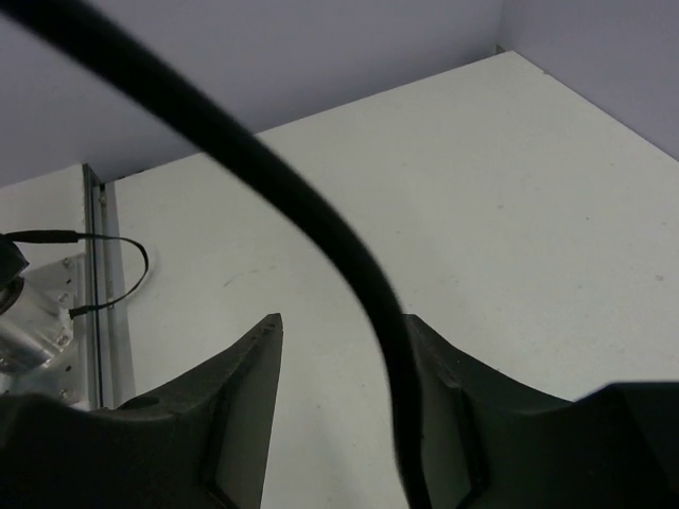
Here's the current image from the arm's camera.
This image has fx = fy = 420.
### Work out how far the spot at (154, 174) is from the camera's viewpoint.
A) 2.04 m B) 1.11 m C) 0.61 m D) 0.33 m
C

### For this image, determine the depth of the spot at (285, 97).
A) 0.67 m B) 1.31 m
A

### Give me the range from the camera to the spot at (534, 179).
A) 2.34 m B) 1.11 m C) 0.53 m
C

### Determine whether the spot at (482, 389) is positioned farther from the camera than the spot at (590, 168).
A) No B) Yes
A

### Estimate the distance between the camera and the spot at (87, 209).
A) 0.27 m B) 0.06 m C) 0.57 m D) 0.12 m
C

